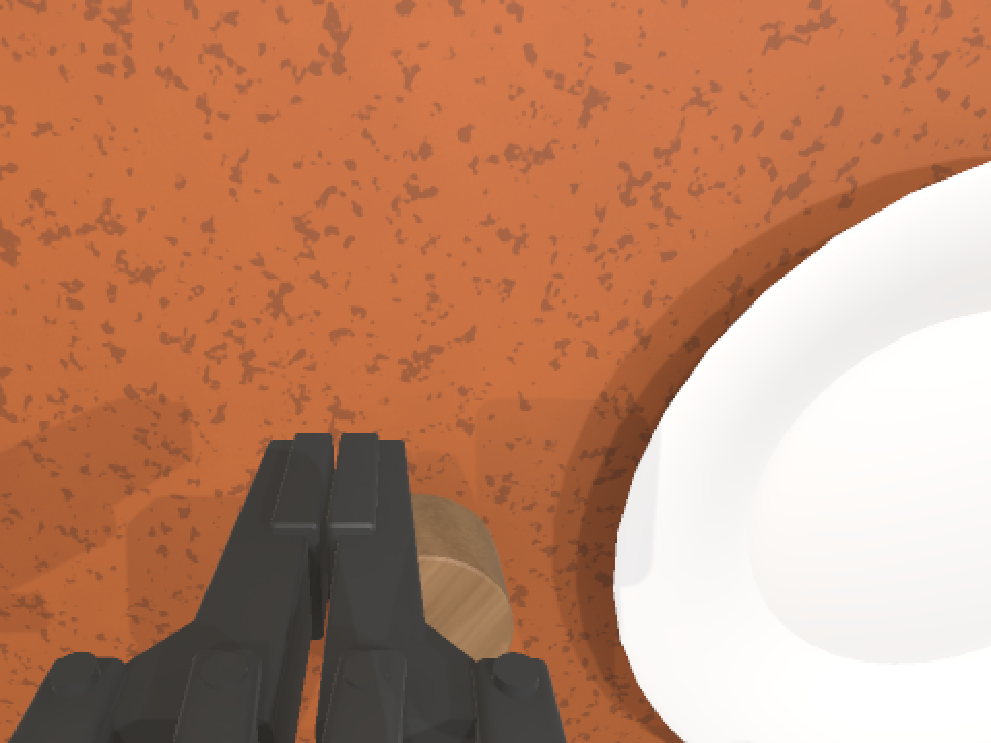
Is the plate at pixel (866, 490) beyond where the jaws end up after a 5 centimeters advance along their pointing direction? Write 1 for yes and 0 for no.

1

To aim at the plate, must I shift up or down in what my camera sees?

Down

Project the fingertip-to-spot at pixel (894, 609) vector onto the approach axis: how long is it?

Roughly 8.6 centimeters

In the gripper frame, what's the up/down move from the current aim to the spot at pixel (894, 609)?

Down by 10.3 centimeters

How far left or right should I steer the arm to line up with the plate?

Right by 15.7 centimeters

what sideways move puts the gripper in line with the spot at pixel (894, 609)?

Right by 17.9 centimeters

